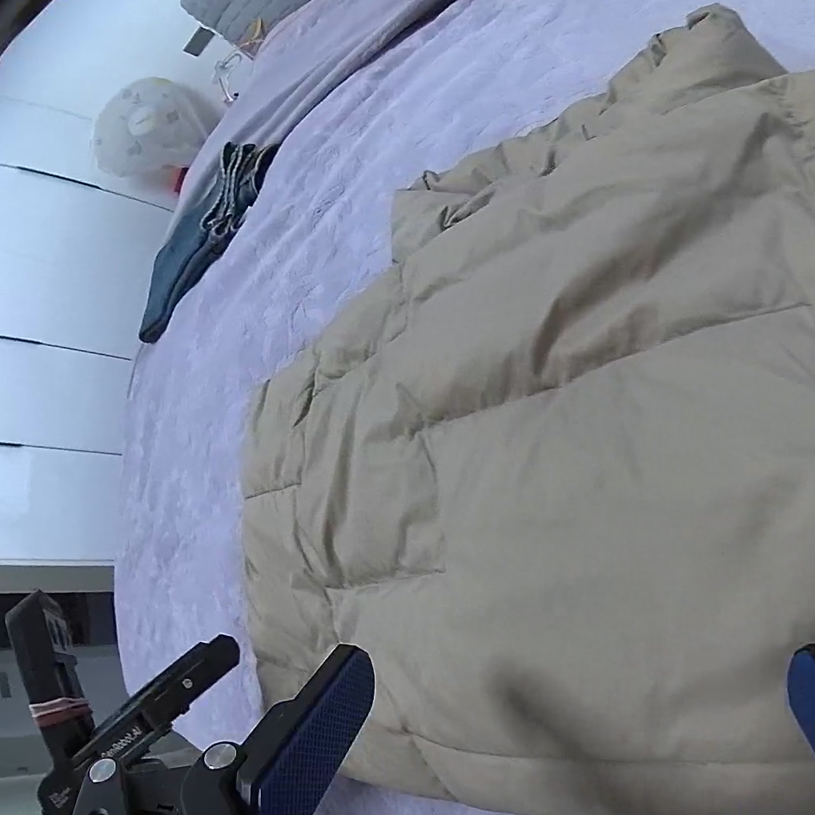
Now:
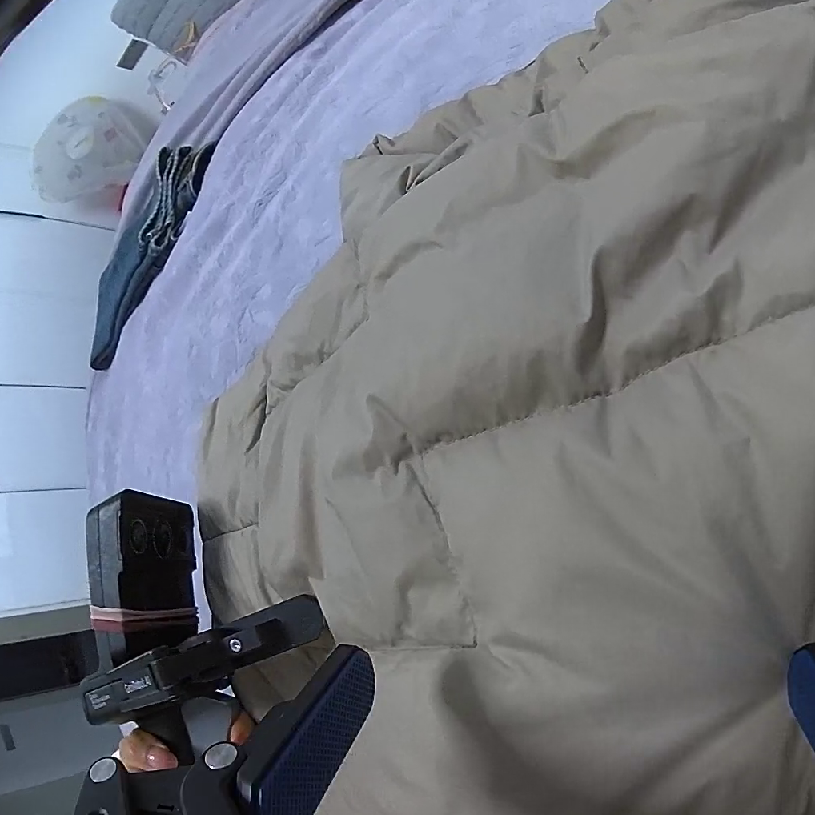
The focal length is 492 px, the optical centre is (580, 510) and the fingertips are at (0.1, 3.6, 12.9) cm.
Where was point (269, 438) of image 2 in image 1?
[316, 416]
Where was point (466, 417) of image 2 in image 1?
[460, 402]
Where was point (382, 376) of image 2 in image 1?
[407, 370]
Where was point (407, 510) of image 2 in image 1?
[413, 467]
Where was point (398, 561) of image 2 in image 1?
[402, 505]
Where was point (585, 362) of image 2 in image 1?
[539, 363]
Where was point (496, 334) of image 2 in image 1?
[484, 343]
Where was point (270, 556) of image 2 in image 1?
[307, 509]
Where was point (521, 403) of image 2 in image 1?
[497, 393]
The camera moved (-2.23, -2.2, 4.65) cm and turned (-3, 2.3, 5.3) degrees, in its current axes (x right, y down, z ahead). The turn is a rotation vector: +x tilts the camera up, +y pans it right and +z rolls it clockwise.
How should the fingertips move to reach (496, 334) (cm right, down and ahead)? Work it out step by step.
Same point in image 1: (484, 343)
Lens distortion: too large to triangulate
Depth by eye ≈ 11.9 cm
Right of the camera ≈ -2.1 cm
Down from the camera ≈ -4.5 cm
From the fingertips = (right, down, depth) − fingertips = (-2.1, -4.5, 11.9) − (0.1, 3.6, 12.9) = (-2.2, -8.1, -1.0) cm
Would closing now pinch that exact spot? no
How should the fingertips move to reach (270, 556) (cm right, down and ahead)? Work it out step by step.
Same point in image 1: (307, 509)
Lens distortion: too large to triangulate
Depth by eye ≈ 19.0 cm
Right of the camera ≈ -14.0 cm
Down from the camera ≈ 2.1 cm
From the fingertips = (right, down, depth) − fingertips = (-14.0, 2.1, 19.0) − (0.1, 3.6, 12.9) = (-14.1, -1.5, 6.1) cm
Would closing now pinch that exact spot? no
